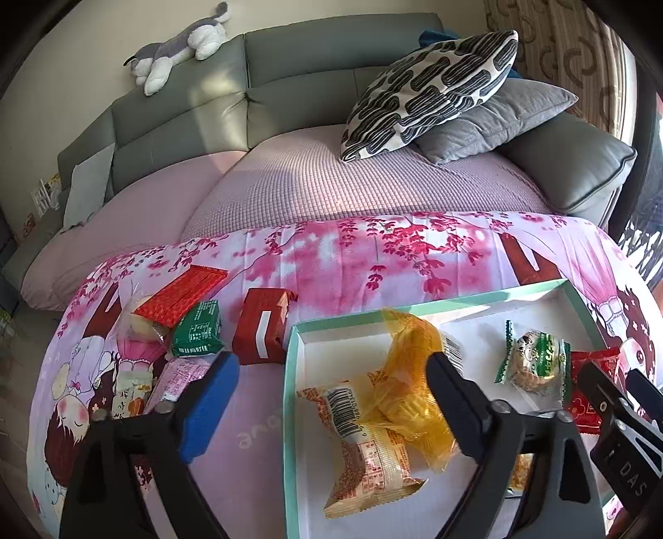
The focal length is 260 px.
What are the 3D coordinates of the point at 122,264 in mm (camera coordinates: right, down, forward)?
(-395, -39, 363)

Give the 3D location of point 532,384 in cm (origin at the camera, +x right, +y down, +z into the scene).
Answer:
(16.4, 8.1, 14.6)

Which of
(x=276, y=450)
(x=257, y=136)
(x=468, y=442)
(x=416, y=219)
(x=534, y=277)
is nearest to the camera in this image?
(x=468, y=442)

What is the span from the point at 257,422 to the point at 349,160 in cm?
43.9

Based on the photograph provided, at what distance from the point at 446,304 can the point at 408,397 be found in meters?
0.104

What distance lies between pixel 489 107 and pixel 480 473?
1.838 ft

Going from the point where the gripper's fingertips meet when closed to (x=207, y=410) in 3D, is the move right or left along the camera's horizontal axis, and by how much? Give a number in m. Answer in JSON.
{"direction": "left", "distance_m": 0.045}

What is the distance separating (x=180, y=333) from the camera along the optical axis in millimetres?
201

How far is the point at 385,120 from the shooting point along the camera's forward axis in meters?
0.378

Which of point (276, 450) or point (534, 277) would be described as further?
point (534, 277)

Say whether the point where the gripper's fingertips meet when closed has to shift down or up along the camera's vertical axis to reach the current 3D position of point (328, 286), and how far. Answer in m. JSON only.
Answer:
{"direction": "up", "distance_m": 0.033}

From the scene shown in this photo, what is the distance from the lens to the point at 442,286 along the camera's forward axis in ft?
0.798

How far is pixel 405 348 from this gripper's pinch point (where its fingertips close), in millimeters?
54

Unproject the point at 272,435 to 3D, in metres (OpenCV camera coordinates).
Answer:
(-0.046, 0.118, 0.172)

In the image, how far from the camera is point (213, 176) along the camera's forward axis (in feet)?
2.123

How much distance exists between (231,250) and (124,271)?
23.0 centimetres

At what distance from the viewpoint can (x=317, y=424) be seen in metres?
0.174

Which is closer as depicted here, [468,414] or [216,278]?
[468,414]

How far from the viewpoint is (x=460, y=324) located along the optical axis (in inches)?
8.23

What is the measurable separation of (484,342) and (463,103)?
1.286 ft

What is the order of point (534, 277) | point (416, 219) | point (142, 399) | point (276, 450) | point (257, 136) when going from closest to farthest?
point (276, 450) < point (142, 399) < point (534, 277) < point (416, 219) < point (257, 136)

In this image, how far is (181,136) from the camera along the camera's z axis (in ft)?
2.391

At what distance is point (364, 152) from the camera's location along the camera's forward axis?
420 millimetres

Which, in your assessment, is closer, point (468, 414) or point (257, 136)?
point (468, 414)

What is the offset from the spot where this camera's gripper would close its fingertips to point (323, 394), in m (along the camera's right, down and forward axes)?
(-0.004, 0.035, 0.023)

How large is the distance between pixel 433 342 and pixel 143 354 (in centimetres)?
30.3

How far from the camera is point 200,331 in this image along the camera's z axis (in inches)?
8.01
